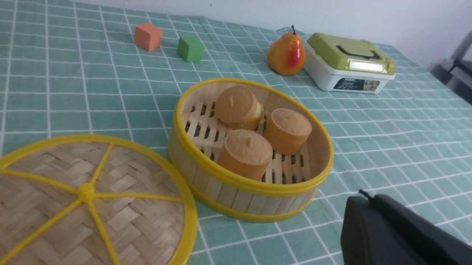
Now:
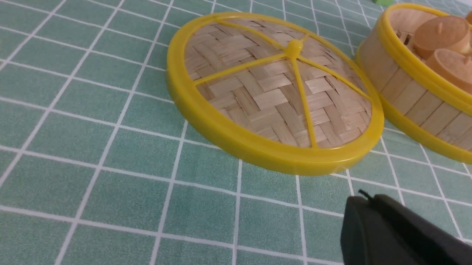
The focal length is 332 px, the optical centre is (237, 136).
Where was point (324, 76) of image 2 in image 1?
[128, 204]
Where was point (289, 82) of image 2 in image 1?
[90, 231]
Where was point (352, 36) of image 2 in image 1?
[165, 116]
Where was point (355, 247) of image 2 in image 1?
on the gripper
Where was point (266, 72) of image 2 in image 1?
[62, 230]
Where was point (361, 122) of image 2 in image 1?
[174, 235]
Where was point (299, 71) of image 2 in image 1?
[98, 213]
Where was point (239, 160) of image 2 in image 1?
out of view
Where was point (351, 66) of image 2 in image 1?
[160, 168]
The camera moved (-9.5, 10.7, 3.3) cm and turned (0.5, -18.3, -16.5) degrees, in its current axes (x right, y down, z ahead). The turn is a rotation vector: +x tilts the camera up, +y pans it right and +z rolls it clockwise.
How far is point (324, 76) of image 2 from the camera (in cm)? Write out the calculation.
Match in image 1: (128, 204)
Lens distortion: small
Without the rotation = (128, 204) rotated by (-0.5, 18.3, 16.5) degrees = (222, 186)
Parallax in y = 186 - 76 = 110 px
Pixels from centre = 186 - 136 = 50 px
Depth = (focal length × move down - pixels from centre × move ahead) / parallax = (332 × 10.7 - 50 × 3.3) / 110 = (3552.4 - 165) / 110 = 3387.4 / 110 = 30.8 cm
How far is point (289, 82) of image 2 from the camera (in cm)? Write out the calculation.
Match in image 1: (90, 231)
Lens distortion: small
Without the rotation = (90, 231) rotated by (-0.5, 18.3, 16.5) degrees = (184, 198)
Parallax in y = 198 - 82 = 116 px
Pixels from centre = 198 - 136 = 62 px
Depth = (focal length × move down - pixels from centre × move ahead) / parallax = (332 × 10.7 - 62 × 3.3) / 116 = (3552.4 - 204.6) / 116 = 3347.8 / 116 = 28.9 cm
